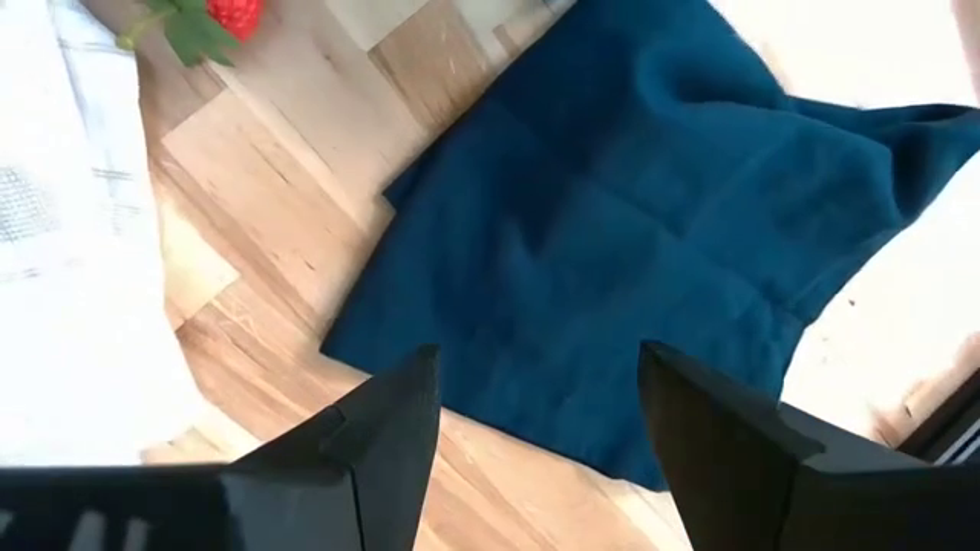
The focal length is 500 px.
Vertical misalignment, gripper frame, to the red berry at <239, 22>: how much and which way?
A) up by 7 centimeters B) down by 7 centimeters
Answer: A
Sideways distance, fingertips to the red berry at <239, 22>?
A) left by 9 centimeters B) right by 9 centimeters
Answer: A
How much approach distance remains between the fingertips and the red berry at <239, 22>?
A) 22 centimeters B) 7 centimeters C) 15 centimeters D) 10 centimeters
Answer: B
